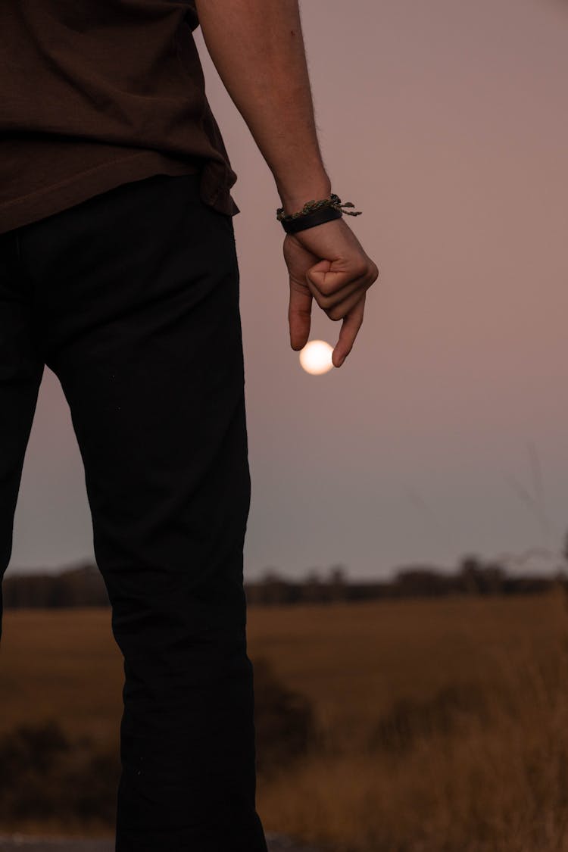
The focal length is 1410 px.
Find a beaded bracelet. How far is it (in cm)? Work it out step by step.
Pixel: (314, 213)
Opposite edges: (279, 220), (353, 204)
Size in pixels = √((353 - 279)² + (220 - 204)²) = 76 px
True size ≈ 8.4 cm
Depth = focal length × true size / size in pixels = 1410 × 8.4 / 76 = 155.8 cm
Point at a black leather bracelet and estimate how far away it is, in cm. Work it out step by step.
Pixel: (310, 219)
Opposite edges: (282, 226), (341, 210)
Size in pixels = √((341 - 282)² + (226 - 210)²) = 61 px
True size ≈ 6.7 cm
Depth = focal length × true size / size in pixels = 1410 × 6.7 / 61 = 154.9 cm
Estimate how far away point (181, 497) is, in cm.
147.4
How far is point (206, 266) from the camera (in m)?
1.48
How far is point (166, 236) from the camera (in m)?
1.46
